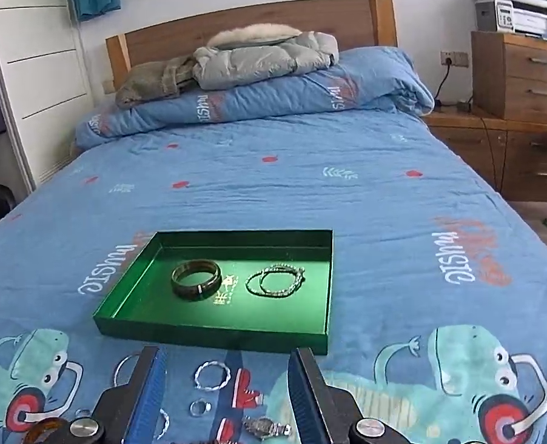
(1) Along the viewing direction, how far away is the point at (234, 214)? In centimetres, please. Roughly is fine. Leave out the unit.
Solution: 73
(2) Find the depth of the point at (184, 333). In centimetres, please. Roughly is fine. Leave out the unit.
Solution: 42
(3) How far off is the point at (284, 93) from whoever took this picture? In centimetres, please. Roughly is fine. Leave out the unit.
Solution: 147
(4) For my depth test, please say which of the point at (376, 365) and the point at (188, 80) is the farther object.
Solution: point at (188, 80)
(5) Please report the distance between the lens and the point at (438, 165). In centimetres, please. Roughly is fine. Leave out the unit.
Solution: 90
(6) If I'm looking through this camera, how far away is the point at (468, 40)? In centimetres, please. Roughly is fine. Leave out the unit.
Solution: 172
